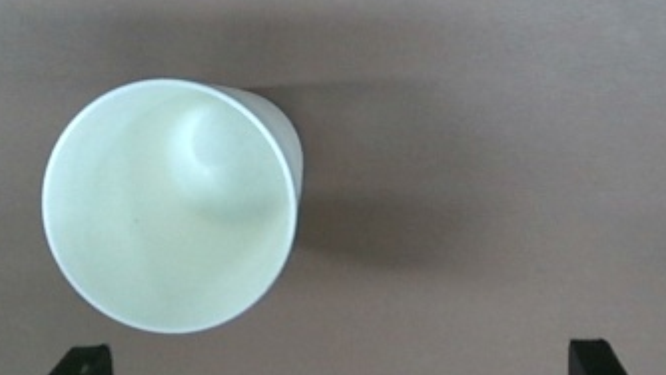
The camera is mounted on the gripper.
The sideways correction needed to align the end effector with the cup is seven centimetres to the left.
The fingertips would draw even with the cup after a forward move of fourteen centimetres.
